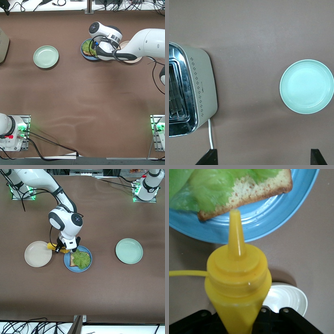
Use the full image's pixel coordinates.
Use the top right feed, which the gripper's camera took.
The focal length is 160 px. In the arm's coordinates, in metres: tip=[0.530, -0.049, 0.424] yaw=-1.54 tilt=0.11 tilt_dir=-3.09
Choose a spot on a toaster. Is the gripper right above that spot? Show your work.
Toaster: pixel (179, 89)
Going straight down, the gripper lands at: (271, 86)
Gap right in the image ≈ -0.233 m
Gap up in the image ≈ 0.028 m
Image right, in the arm's axes = (cos(yaw), sin(yaw)) = (cos(-1.54), sin(-1.54)) = (0.031, -1.000)
Image up, in the arm's axes = (-sin(yaw), cos(yaw)) = (1.000, 0.031)
Move = gap right × image right + gap up × image up = -0.233 × (0.031, -1.000) + 0.028 × (1.000, 0.031) = (0.021, 0.234) m
Target = tip + move = (0.530, -0.049) + (0.021, 0.234) = (0.551, 0.185) m
Length of the move = √(0.021² + 0.234²) = 0.235 m
Lined up (within 0.02 m)? 0.235 ≥ 0.02, so no
